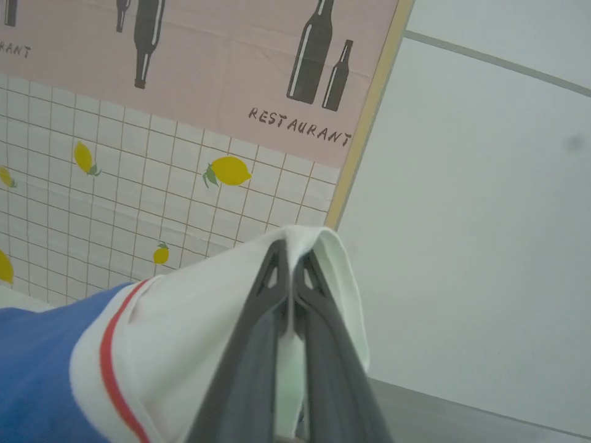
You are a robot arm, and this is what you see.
What's the distance to the lemon-printed sheet seen at x=71, y=203 from the camera position? -> 57.4 cm
What's the distance to the surface at x=422, y=344 from the camera position? -> 79.7 cm
What's the distance to the surface at x=96, y=258 from the camera position? -> 60.3 cm
What's the distance to the surface at x=348, y=64 from the camera position? -> 46.7 cm
What's the distance to the surface at x=463, y=333 from the camera position? -> 78.0 cm
What's the distance to the surface at x=584, y=187 from the camera position? -> 66.3 cm
What distance is the surface at x=547, y=224 from the camera at? -> 69.1 cm
